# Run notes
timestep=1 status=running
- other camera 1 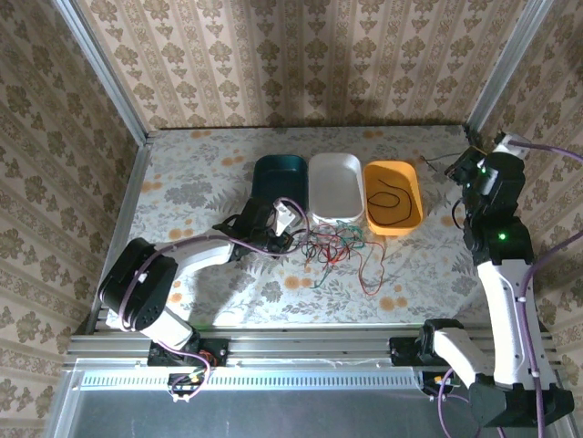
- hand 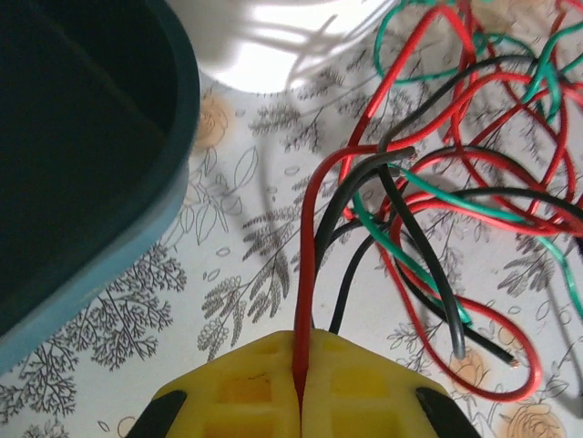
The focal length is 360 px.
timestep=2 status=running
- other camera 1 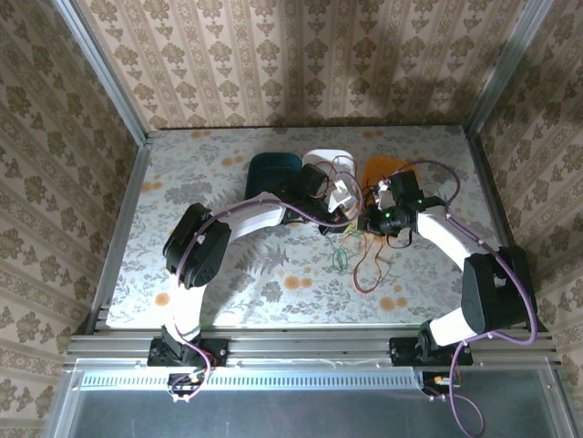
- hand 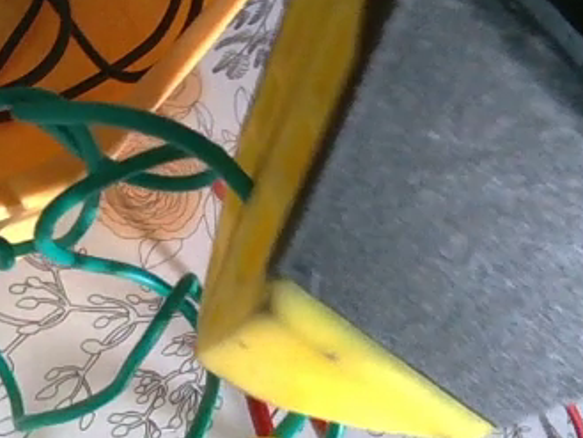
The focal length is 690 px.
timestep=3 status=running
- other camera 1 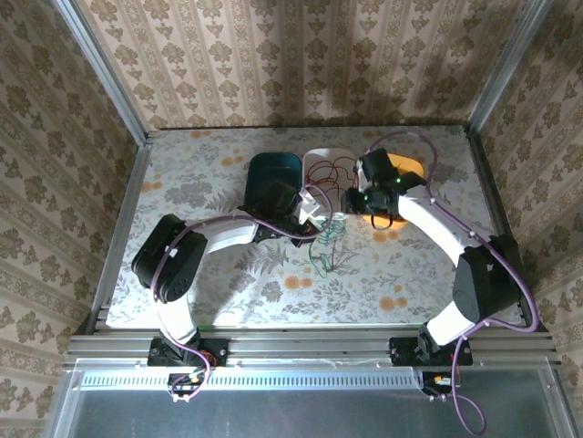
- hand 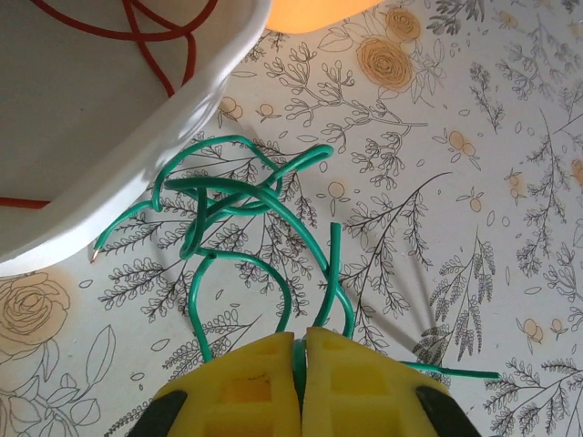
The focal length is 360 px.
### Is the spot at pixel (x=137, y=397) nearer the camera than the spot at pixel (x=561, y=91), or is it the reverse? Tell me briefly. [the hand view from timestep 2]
Should be the spot at pixel (x=561, y=91).

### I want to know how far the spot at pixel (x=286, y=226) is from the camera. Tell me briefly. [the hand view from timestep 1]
It's roughly 15.5 centimeters from the lens.

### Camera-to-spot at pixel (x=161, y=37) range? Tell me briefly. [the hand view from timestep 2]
The spot at pixel (x=161, y=37) sits about 21.8 centimeters away.

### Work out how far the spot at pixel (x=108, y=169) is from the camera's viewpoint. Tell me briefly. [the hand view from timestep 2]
Close to 10.7 centimeters.

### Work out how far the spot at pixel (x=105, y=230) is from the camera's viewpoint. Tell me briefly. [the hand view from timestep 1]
Roughly 8.1 centimeters from the viewpoint.

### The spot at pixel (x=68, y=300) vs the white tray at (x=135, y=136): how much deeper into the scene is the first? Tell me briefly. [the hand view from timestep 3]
4.0 centimeters behind.

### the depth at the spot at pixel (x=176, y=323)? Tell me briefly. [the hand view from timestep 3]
That's 14.1 centimeters.

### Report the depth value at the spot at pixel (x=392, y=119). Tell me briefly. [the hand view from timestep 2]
I'd say 6.4 centimeters.

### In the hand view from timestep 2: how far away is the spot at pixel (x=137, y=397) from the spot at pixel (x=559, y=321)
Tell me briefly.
Close to 13.6 centimeters.

